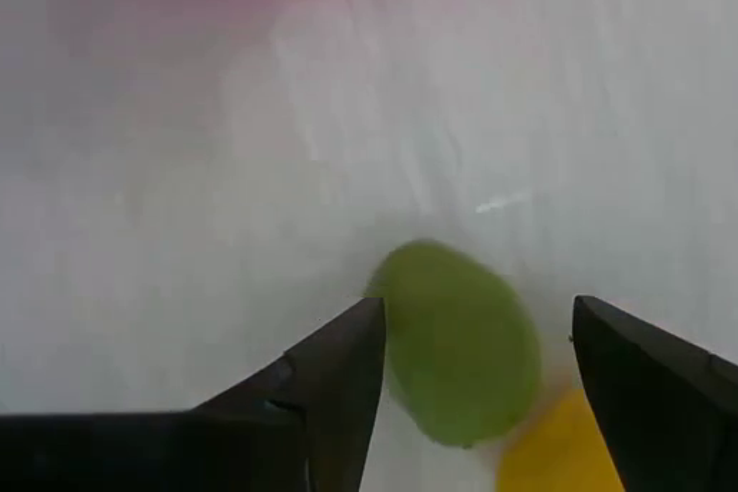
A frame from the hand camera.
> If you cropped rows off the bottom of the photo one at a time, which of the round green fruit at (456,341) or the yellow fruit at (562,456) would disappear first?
the yellow fruit
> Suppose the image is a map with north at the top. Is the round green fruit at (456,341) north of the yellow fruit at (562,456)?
yes
